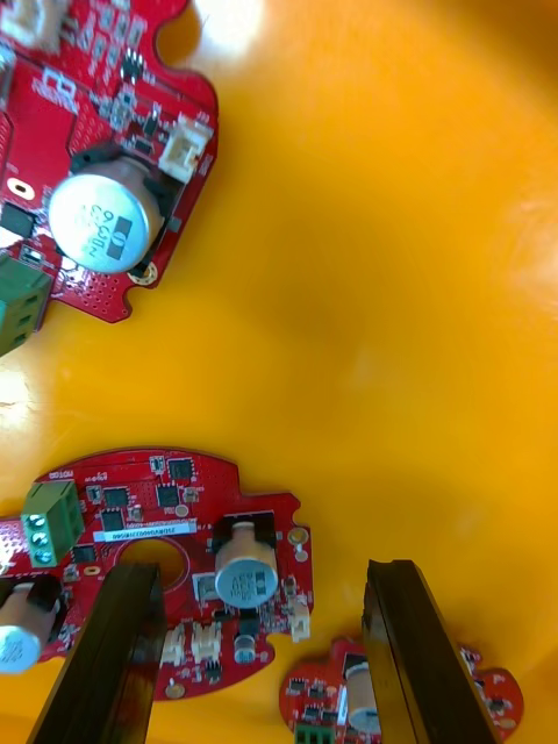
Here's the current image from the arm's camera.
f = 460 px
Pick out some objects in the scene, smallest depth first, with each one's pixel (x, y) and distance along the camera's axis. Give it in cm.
1. red circuit board: [107, 81]; 7.3 cm
2. red circuit board: [176, 496]; 12.3 cm
3. red circuit board: [314, 692]; 17.2 cm

